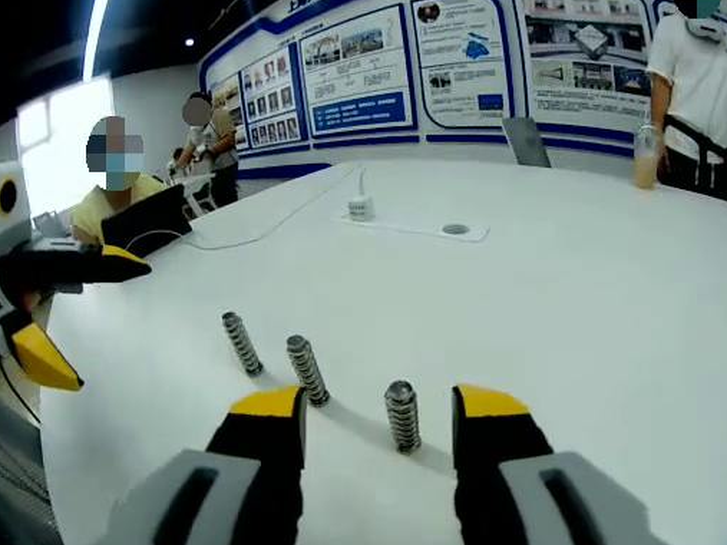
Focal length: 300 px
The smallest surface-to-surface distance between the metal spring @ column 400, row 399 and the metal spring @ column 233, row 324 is 12.8 centimetres.
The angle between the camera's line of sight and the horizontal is 29 degrees.
